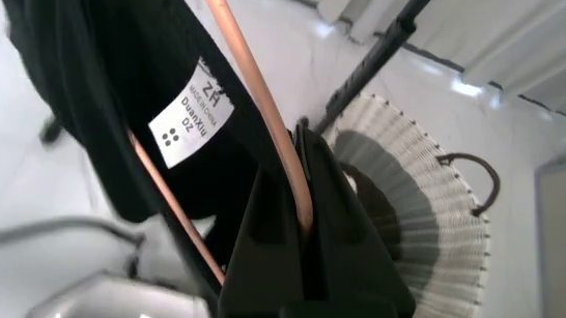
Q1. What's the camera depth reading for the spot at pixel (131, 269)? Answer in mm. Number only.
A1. 941

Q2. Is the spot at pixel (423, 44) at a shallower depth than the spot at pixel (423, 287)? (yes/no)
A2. no

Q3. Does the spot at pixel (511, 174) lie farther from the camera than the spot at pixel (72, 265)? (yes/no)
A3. yes

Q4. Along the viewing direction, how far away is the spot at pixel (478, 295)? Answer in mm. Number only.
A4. 682

